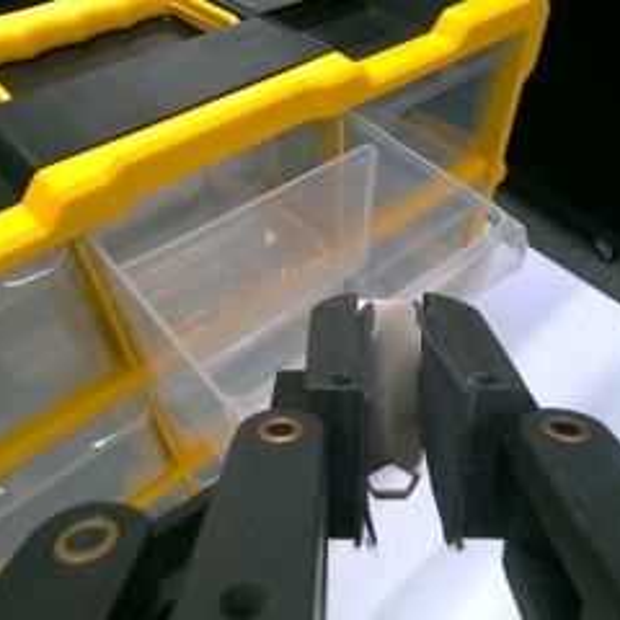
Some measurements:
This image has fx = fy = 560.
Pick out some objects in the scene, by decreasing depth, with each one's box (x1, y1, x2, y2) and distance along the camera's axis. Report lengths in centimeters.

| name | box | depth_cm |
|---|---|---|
| clear plastic drawer | [359, 41, 514, 170] | 29.7 |
| clear plastic drawer | [90, 116, 524, 450] | 22.3 |

